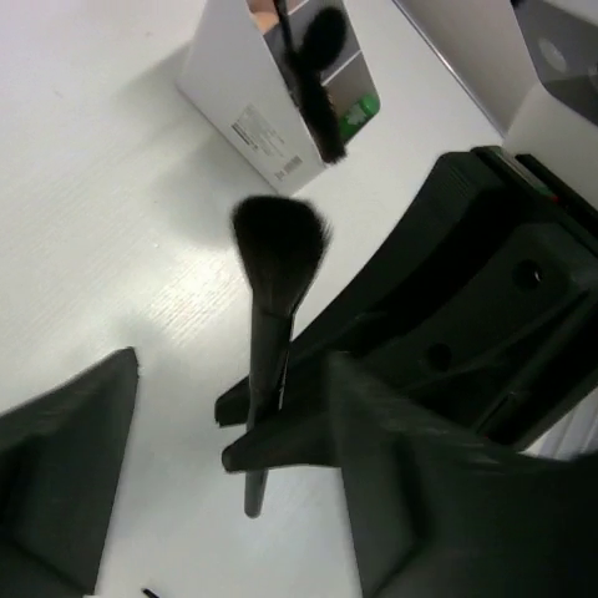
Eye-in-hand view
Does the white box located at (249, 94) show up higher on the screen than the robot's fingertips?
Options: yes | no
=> yes
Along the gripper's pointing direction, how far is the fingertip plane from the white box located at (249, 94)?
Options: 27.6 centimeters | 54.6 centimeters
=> 27.6 centimeters
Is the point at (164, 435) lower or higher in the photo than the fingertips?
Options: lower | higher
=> lower
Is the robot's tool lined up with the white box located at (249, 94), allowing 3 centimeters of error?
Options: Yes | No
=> No
